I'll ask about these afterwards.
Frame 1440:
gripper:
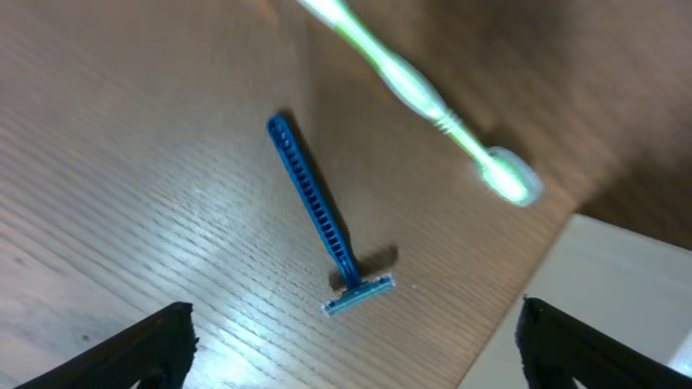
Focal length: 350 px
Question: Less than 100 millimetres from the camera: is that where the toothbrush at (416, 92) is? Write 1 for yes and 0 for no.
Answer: 0

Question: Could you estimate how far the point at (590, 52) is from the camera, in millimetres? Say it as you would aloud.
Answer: two hundred one millimetres

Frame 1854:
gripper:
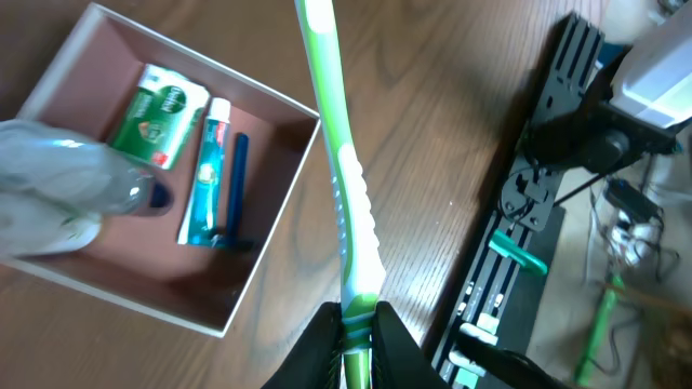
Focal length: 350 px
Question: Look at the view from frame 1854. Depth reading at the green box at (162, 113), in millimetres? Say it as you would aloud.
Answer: three hundred fifteen millimetres

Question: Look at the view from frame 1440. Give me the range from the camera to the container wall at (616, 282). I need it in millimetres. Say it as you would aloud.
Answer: one hundred seventy-four millimetres

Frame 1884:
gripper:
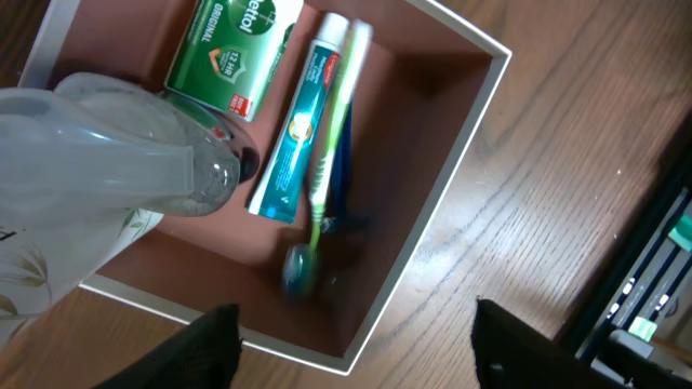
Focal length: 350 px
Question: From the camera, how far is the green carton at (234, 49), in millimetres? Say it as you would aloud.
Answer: two hundred six millimetres

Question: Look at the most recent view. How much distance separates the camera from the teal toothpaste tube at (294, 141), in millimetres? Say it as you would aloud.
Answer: two hundred thirty-two millimetres

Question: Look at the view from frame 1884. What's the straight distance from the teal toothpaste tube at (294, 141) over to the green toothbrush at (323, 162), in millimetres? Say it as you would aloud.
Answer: twenty-five millimetres

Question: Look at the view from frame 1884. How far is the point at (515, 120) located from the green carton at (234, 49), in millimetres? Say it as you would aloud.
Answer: two hundred eleven millimetres

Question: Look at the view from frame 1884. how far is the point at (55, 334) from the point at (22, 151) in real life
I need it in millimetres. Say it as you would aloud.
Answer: two hundred forty-one millimetres

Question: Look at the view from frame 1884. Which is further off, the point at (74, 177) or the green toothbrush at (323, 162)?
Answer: the green toothbrush at (323, 162)

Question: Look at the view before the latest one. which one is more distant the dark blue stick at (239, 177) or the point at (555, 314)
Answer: the point at (555, 314)

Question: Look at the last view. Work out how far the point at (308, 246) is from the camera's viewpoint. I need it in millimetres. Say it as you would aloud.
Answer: two hundred sixty-three millimetres

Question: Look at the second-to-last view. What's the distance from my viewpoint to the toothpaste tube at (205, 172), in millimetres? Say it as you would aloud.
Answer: three hundred thirty millimetres

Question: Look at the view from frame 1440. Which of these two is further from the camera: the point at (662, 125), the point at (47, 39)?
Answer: the point at (662, 125)

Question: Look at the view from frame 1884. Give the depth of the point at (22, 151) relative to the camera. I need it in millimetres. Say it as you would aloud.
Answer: eighty-five millimetres

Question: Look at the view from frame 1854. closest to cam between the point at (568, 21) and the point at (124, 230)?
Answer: the point at (124, 230)

